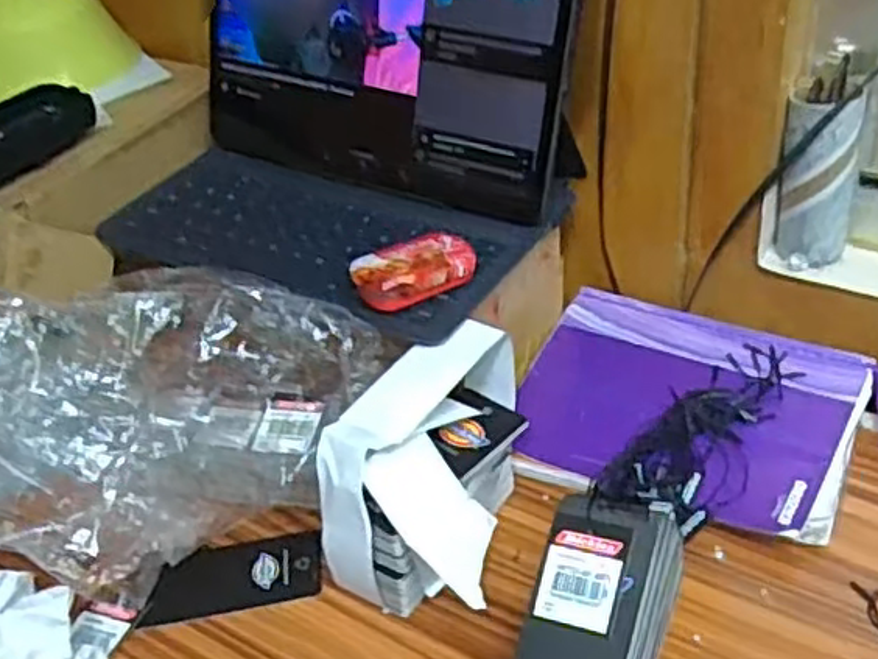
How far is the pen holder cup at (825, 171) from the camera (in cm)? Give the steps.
Edge pixels: (826, 103), (809, 268)
Actual span: about 9.7 cm
Span in the image = sqrt((826 - 809)^2 + (268 - 103)^2) = 166 px
Focal length: about 930 px
Distance = focal length * actual span / span in the image = 930 * 9.7 / 166 = 54.3 cm
